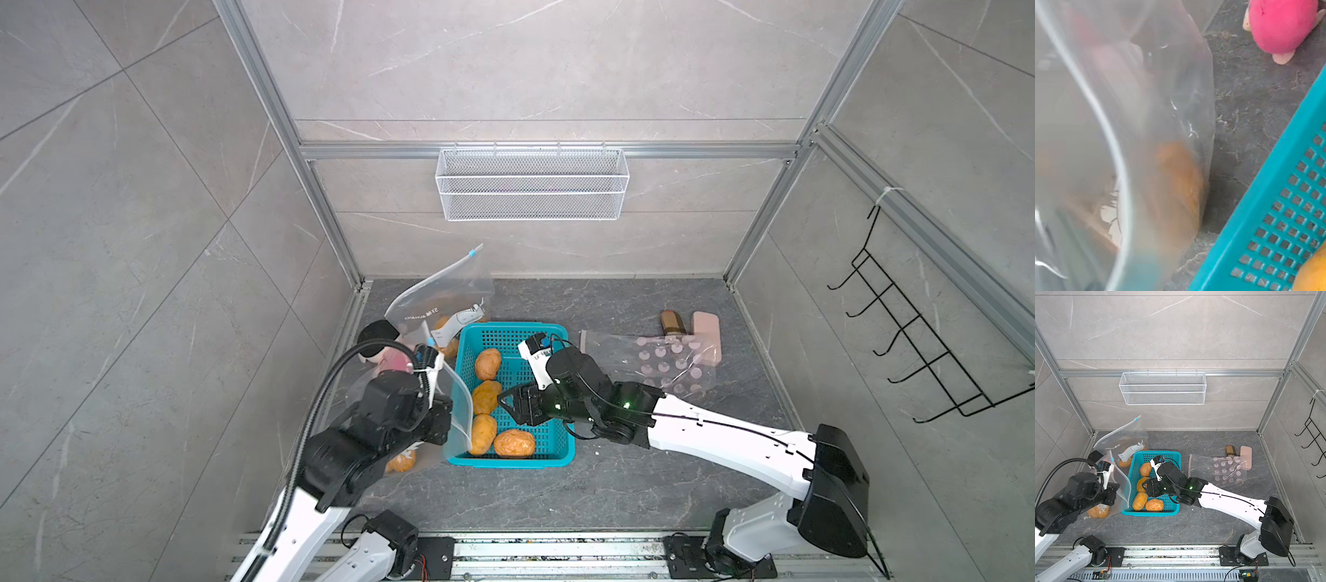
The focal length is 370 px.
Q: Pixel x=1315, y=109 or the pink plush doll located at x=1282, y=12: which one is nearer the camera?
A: Pixel x=1315, y=109
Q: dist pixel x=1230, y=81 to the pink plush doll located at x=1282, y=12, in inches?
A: About 5.0 in
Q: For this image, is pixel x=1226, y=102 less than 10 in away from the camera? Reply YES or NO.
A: NO
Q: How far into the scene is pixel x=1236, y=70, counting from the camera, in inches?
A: About 18.8 in
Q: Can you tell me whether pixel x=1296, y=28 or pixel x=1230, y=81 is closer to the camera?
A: Pixel x=1296, y=28
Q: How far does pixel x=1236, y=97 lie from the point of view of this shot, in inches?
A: About 18.1 in
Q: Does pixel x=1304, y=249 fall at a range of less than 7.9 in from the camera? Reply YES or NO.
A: NO
